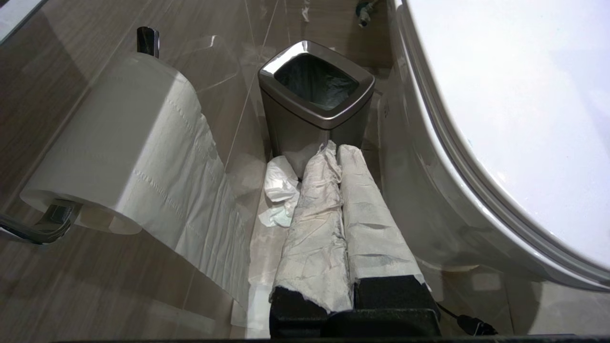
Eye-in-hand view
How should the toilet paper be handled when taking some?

Pull the loose end gently so it doesn't tear too early or unwind too far.

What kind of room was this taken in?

A tiled bathroom

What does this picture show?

A gripper with paper-wrapped fingers points toward a small waste bin, with a roll of toilet paper on one side and a white toilet on the other.

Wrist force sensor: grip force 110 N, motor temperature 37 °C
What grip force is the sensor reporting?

The reported grip force is 110 N.

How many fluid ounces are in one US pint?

One US pint is 16 US fluid ounces.

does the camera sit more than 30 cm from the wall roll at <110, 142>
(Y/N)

N

